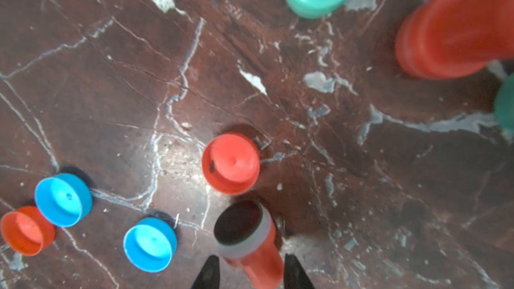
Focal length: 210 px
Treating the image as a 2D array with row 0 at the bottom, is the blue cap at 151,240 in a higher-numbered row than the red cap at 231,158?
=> no
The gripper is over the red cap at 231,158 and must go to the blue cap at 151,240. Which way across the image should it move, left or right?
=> left
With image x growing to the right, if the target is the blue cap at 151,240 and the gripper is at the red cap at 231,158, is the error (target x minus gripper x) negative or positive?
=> negative
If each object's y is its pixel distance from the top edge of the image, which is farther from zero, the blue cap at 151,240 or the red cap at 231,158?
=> the blue cap
